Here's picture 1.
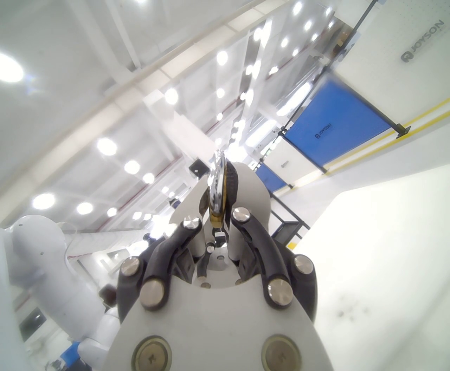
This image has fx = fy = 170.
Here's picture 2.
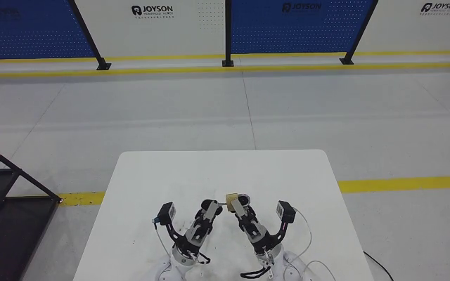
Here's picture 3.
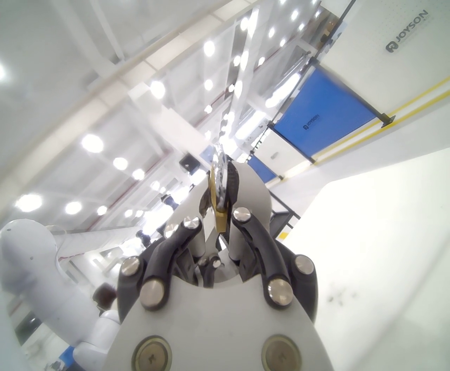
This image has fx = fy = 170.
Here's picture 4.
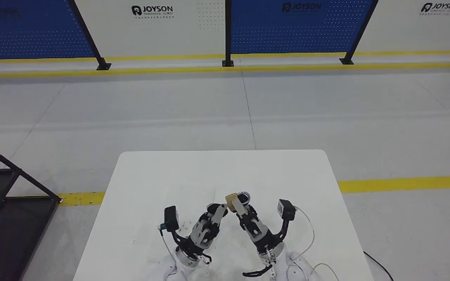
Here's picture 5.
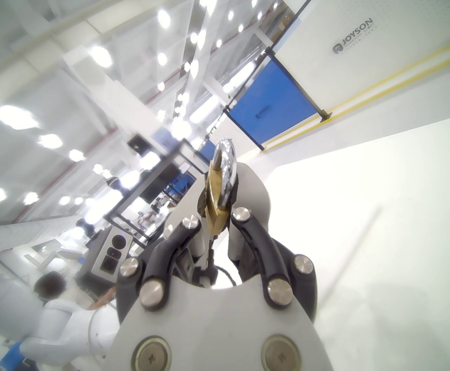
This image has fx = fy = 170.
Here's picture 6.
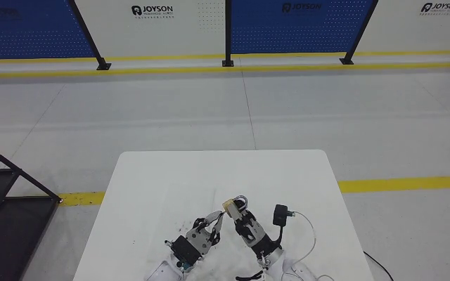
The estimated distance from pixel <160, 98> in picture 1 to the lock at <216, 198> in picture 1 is nine feet.
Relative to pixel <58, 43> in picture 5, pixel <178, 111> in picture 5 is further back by twelve feet.
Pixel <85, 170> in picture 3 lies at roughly ten feet from the camera.
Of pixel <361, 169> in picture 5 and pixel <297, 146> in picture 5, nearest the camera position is pixel <361, 169> in picture 5.
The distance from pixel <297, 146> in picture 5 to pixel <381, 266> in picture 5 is eight feet.
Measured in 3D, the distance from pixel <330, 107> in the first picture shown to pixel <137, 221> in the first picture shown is twenty feet.
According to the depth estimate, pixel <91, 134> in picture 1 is seven feet from the camera.
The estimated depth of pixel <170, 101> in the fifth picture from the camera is sixteen feet.
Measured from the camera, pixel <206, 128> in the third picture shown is seventeen feet away.
